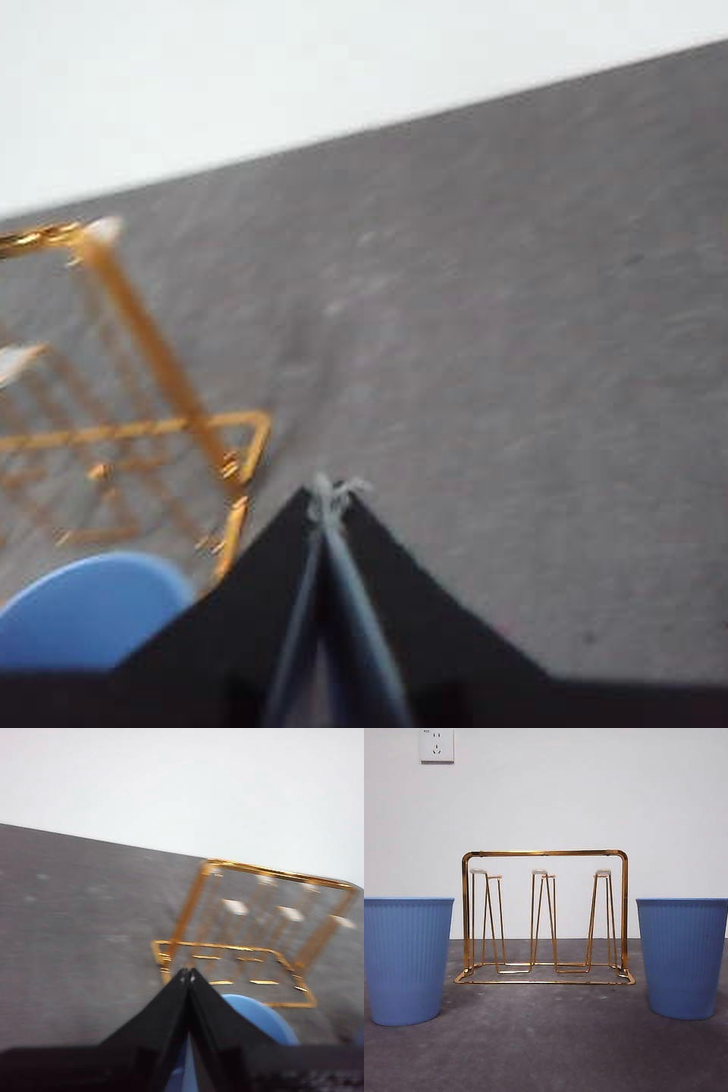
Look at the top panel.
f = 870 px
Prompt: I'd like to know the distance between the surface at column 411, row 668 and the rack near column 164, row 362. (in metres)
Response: Best guess: 0.334 m.

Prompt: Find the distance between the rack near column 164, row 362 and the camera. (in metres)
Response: That's 0.400 m.

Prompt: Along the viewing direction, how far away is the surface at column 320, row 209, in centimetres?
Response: That's 67.4 cm.

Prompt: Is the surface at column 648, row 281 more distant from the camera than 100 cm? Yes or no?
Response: No.

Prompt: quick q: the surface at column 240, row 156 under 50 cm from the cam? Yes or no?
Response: No.

